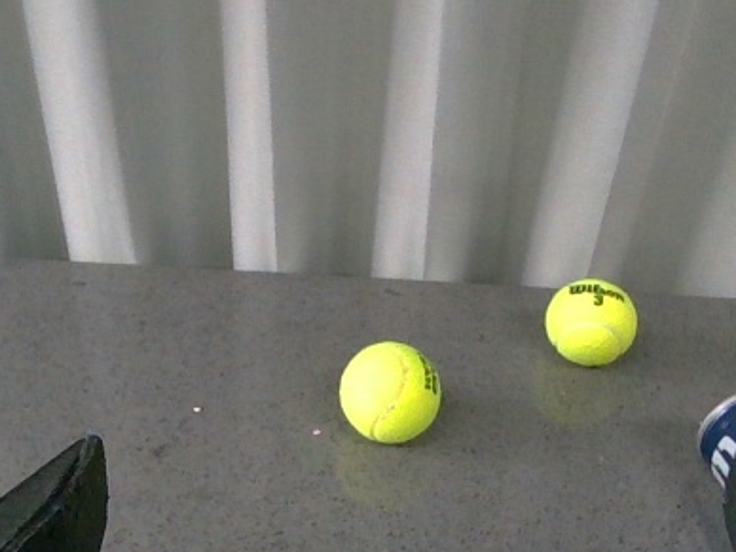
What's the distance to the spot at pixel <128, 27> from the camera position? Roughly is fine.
613 millimeters

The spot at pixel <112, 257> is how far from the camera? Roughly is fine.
708 millimeters

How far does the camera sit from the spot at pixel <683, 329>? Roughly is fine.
682 millimeters

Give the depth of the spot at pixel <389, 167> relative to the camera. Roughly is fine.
672 millimeters

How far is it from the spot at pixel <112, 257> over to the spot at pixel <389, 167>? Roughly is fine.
273 millimeters

